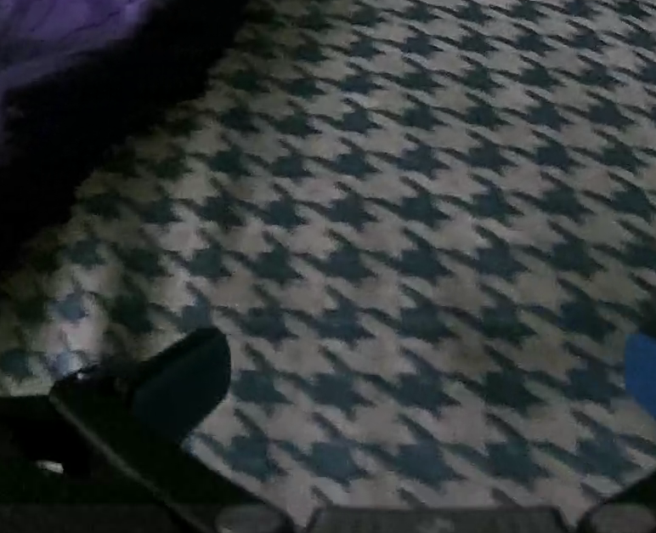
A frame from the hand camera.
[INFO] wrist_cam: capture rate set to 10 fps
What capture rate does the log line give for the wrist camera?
The log gives a capture rate of 10 fps.

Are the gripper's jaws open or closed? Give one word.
Open

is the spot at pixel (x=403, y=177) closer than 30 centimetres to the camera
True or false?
true

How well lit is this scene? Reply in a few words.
Dim, with dark shadows

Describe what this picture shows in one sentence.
A gripper with blue-tipped fingers is held over a dark teal and pale houndstooth-patterned fabric surface, with something black and purple in the upper left corner.

